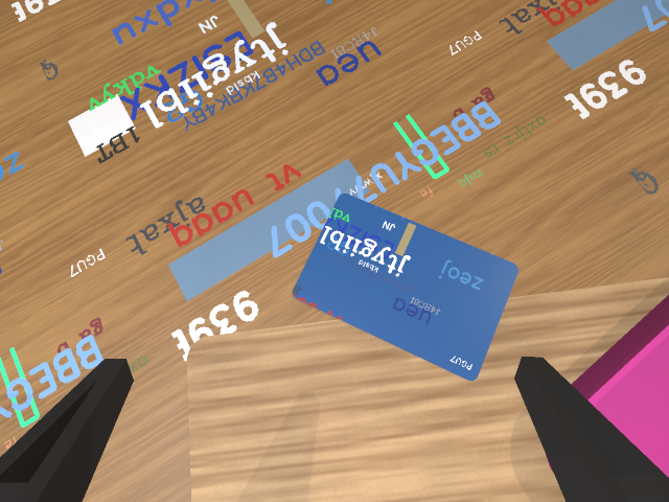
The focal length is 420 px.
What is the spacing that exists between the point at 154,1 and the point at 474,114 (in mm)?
183

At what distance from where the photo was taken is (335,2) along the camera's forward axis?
224mm

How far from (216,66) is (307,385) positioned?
166mm

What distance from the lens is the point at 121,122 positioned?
0.216 metres

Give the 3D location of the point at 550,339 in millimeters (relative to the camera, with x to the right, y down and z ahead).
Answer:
(90, 37, 176)

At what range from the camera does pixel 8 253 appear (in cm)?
20.3

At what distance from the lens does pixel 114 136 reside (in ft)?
0.702

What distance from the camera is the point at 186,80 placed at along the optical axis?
0.219 m

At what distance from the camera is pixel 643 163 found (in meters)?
0.191

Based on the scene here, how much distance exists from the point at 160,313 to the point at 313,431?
0.086 meters

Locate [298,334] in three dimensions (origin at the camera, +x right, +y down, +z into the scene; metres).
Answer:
(-0.016, 0.036, 0.184)

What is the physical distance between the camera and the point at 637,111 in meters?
0.197

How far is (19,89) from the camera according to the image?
0.738 ft

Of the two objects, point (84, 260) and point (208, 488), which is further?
point (84, 260)

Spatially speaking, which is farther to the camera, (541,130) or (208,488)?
(541,130)

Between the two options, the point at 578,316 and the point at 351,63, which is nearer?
the point at 578,316

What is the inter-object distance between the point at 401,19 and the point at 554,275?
0.148 meters
